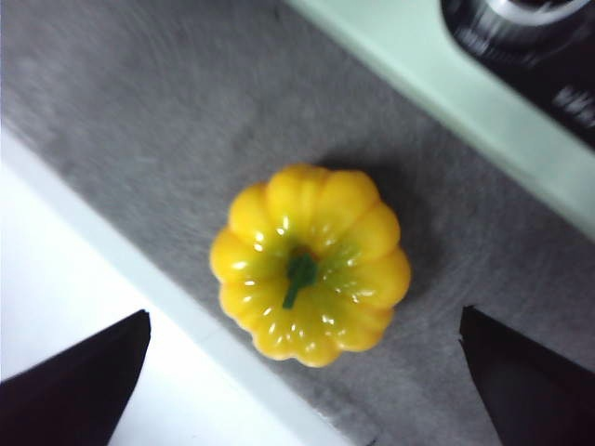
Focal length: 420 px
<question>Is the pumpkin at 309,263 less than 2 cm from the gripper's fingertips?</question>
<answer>no</answer>
